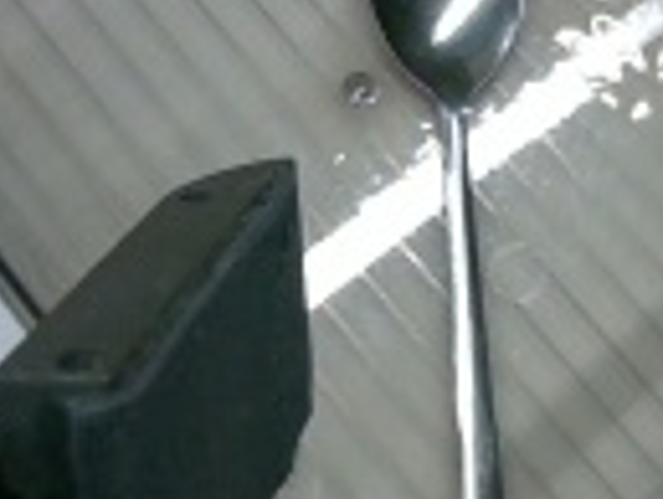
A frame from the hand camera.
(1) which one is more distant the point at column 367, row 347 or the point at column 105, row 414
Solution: The point at column 367, row 347, by depth.
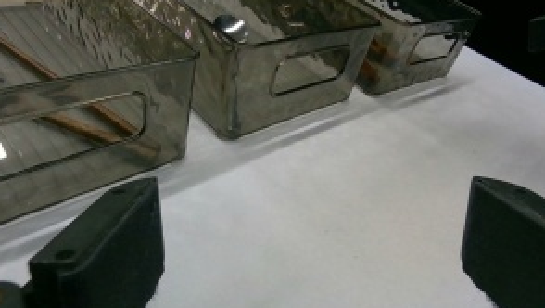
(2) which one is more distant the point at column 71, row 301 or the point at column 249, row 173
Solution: The point at column 249, row 173, by depth.
